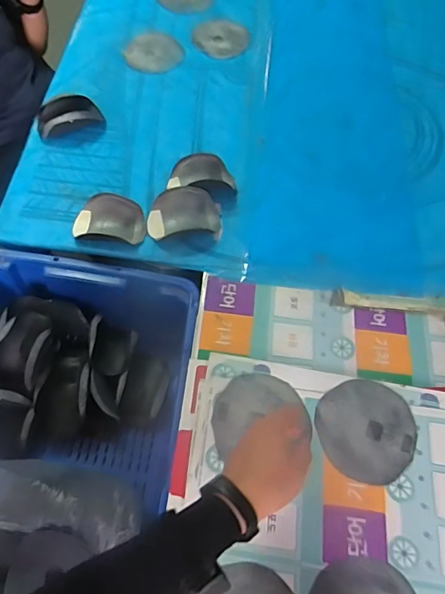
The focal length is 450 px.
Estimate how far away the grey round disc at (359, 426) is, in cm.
67.5
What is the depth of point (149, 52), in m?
1.124
